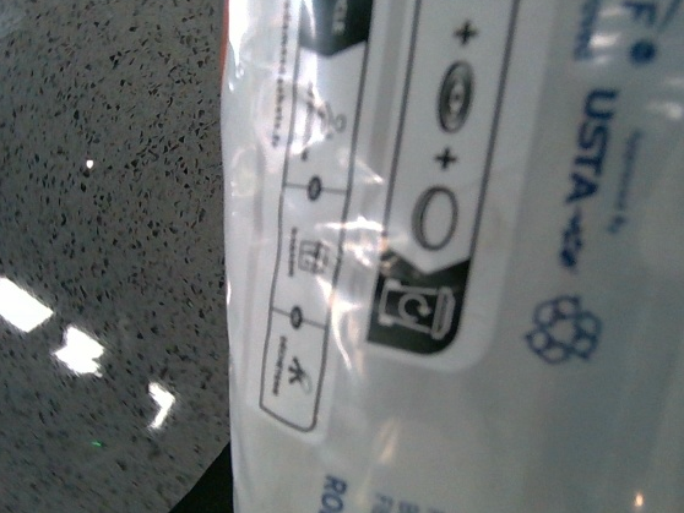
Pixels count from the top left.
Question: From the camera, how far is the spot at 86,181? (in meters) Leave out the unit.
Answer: 0.169

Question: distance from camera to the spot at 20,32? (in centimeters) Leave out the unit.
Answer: 17.9

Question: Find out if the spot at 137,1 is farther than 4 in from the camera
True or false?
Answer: True.

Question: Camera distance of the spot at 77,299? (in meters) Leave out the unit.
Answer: 0.168

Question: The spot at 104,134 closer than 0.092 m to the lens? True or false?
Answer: False.

